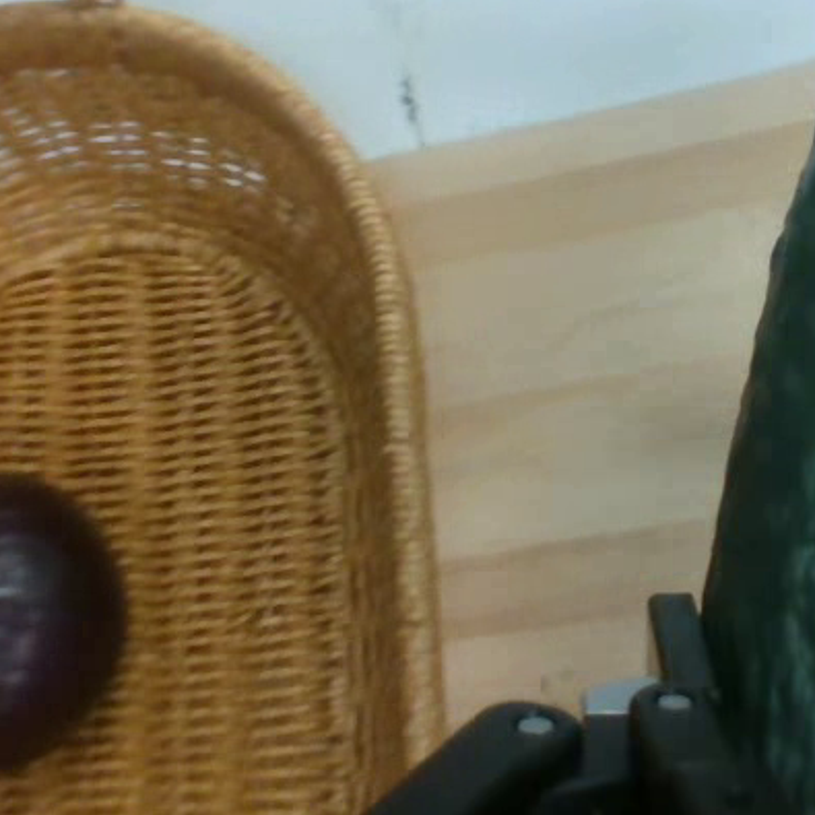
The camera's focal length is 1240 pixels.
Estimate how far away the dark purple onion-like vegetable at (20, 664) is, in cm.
33.7
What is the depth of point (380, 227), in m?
0.32
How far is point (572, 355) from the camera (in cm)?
37.9
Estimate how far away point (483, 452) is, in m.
0.38
